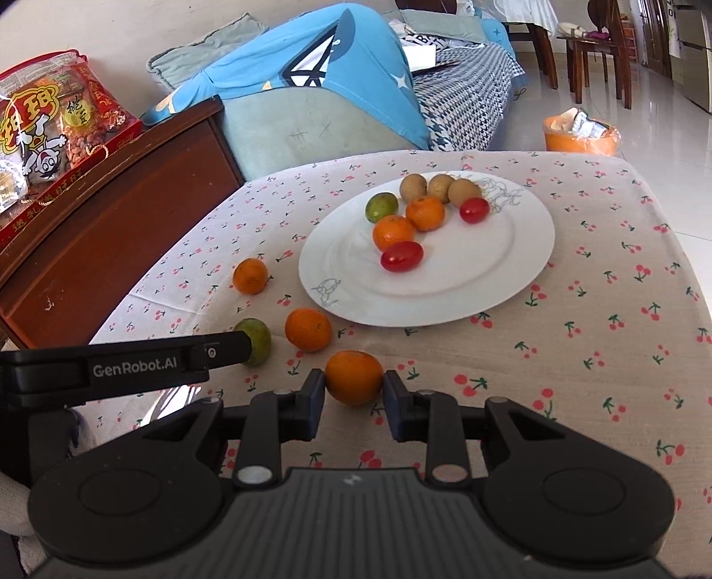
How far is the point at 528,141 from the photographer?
1.131m

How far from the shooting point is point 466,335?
0.600 feet

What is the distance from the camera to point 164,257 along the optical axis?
1.335 ft

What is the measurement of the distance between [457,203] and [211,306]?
23.7 cm

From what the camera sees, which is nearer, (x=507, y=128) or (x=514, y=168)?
(x=514, y=168)

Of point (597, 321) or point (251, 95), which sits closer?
point (597, 321)

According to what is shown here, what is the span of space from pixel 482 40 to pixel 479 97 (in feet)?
3.299

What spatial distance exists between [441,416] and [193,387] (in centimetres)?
20.3

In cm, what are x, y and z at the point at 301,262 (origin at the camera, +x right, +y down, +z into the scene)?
(-4.0, -3.0, 26.7)

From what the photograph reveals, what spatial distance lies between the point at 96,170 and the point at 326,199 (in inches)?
12.08

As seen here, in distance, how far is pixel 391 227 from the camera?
0.240m

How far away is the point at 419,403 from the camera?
9.8 cm

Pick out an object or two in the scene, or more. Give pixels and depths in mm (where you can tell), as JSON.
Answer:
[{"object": "mandarin", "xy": [354, 377], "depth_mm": 135}, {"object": "green citrus", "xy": [256, 341]}]

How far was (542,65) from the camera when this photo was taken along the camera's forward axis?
6.739 ft

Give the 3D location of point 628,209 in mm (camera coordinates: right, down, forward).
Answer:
(242, -78, 205)

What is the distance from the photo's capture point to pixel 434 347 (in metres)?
0.184

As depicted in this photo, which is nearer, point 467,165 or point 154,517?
point 154,517

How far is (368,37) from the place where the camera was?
302mm
